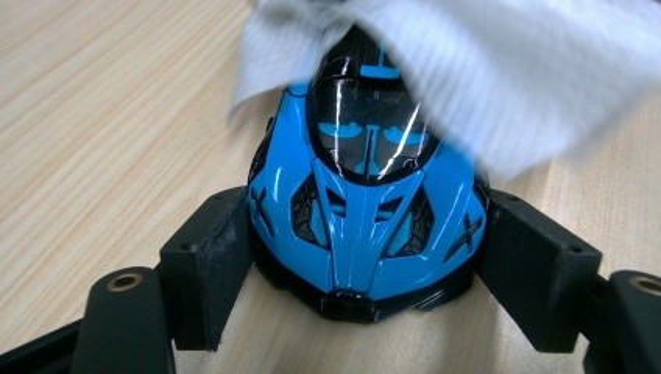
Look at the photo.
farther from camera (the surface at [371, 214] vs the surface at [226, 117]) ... surface at [226, 117]
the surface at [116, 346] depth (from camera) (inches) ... 2
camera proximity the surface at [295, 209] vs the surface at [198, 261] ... surface at [198, 261]
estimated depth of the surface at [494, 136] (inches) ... 4
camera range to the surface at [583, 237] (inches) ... 4
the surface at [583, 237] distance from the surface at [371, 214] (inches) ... 3
